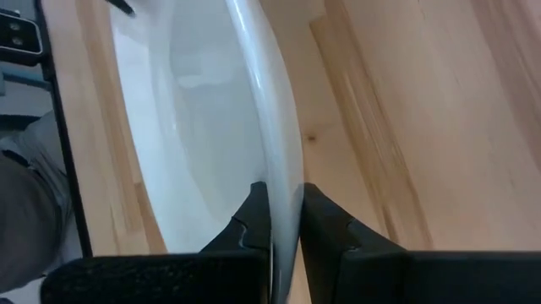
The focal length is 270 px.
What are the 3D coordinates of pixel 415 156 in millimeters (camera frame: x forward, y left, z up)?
(154, -82, -4)

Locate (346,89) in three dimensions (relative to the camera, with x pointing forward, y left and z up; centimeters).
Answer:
(17.1, -4.8, 3.8)

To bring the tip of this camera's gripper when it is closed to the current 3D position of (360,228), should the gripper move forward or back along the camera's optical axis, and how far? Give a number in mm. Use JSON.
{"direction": "back", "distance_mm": 39}

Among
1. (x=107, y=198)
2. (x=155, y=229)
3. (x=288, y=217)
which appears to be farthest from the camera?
(x=107, y=198)

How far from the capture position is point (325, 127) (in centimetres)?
17.7

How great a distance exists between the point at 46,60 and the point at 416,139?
1.318 ft

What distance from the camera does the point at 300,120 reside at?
0.18 metres

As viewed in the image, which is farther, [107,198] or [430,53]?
[107,198]

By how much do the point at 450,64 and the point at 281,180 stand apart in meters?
0.13

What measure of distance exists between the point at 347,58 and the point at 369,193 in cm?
8.4

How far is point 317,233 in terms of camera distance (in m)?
0.07

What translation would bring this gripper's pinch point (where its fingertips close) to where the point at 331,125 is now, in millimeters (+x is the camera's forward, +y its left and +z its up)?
(66, -29, 34)

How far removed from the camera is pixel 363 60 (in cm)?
16.6

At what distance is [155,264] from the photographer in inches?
1.38

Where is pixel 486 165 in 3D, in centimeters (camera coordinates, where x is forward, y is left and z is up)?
(13.9, -11.1, -0.8)

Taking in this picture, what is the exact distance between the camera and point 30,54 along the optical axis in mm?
311

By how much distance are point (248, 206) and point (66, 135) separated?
33.3cm

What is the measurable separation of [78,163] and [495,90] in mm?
375

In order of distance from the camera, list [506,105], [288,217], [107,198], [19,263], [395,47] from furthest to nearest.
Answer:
[19,263] → [107,198] → [395,47] → [506,105] → [288,217]

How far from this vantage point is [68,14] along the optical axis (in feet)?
1.02

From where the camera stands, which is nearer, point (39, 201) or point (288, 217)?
point (288, 217)

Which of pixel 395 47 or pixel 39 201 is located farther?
pixel 39 201

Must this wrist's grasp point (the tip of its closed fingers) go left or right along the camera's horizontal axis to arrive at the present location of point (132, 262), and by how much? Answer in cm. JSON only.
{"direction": "left", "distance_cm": 2.8}

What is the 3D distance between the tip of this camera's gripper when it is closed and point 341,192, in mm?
74

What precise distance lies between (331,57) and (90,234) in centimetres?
30.7

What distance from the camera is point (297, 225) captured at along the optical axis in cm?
8.0

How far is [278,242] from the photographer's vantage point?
75 mm
